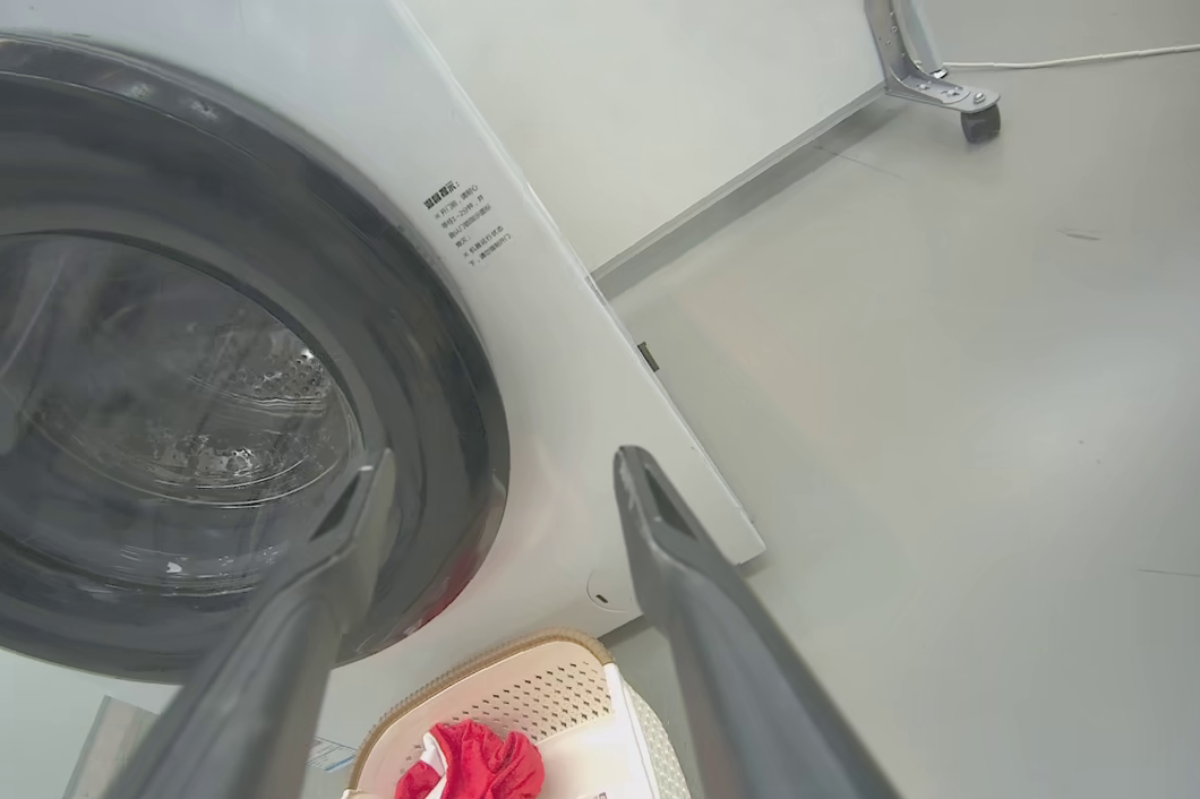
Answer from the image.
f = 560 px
If you measured the label seen at 460,207 with a tape, what would you get along its longest side?
a: 2.5 inches
b: 1.8 inches
c: 1.2 inches
-> b: 1.8 inches
Please work out how wide the label seen at 460,207 is.
a: 0.7 inches
b: 1.2 inches
-> b: 1.2 inches
Which is closer to where the photo was taken from, the label seen at 460,207 or the basket?
a: the label
b: the basket
-> a: the label
Work out how far the label seen at 460,207 is from the basket seen at 540,688.
a: 15.2 inches
b: 8.7 inches
-> a: 15.2 inches
